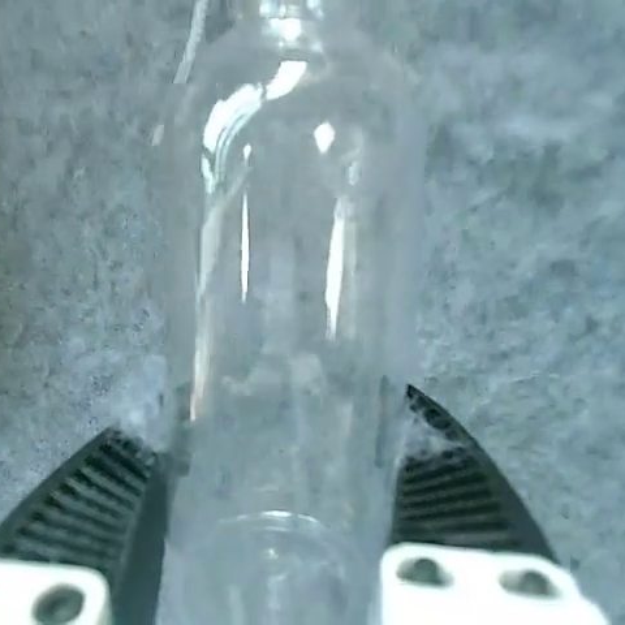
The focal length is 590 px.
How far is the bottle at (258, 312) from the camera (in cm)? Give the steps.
Real span ~ 7.0 cm
Endpoints: (166, 312), (414, 312)
Apparent span = 414 - 166 = 248 px
Distance from the camera = focal length * real span / apparent span = 590 * 7.0 / 248 = 16.7 cm
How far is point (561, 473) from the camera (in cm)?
15.0
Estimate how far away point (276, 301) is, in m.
0.16
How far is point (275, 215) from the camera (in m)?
0.15
